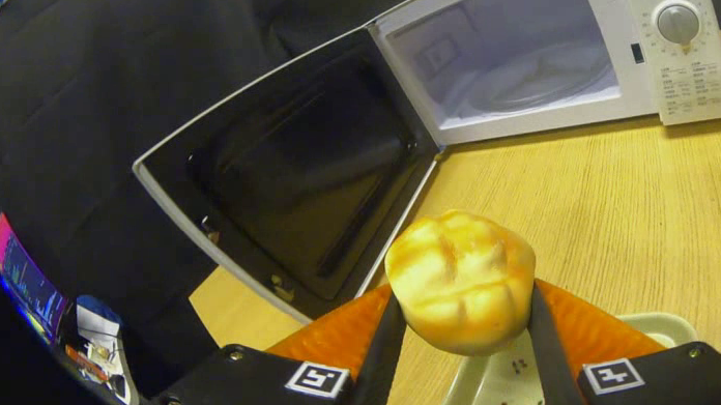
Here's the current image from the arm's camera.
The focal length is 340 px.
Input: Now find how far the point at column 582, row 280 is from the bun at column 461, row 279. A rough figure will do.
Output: approximately 6 inches
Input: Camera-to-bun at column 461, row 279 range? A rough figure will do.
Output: approximately 5 inches
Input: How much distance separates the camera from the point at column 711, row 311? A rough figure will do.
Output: approximately 4 inches
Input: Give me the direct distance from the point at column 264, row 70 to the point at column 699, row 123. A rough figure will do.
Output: approximately 45 inches
